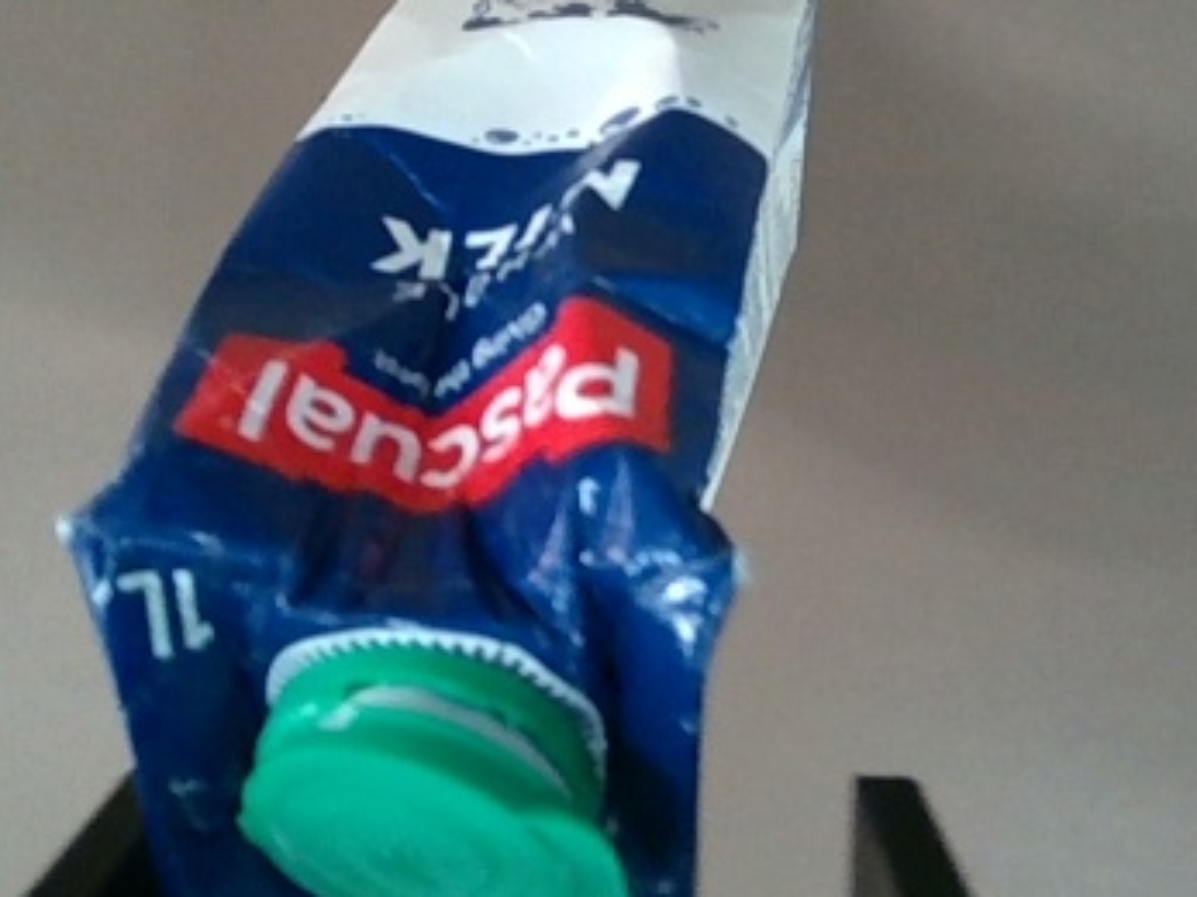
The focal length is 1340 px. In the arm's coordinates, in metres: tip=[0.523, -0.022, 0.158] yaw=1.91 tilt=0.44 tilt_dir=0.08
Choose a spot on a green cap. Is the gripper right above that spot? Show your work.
Green cap: at (426, 784)
Where the gripper would land: (534, 826)
Offset right in the picture ~ -0.001 m
Offset up in the picture ~ 0.051 m
Picture right, in the arm's axes = (cos(yaw), sin(yaw)) = (cos(1.91), sin(1.91)) = (-0.333, 0.943)
Picture up, in the arm's axes = (-sin(yaw), cos(yaw)) = (-0.943, -0.333)
Move = offset right * picture right + offset up * picture up = -0.001 * (-0.333, 0.943) + 0.051 * (-0.943, -0.333) = (-0.048, -0.018) m
Target = tip + move = (0.523, -0.022) + (-0.048, -0.018) = (0.475, -0.040) m
Length of the move = sqrt((-0.048)**2 + (-0.018)**2) = 0.051 m
Lined up (within 0.02 m)? 0.051 >= 0.02, so no
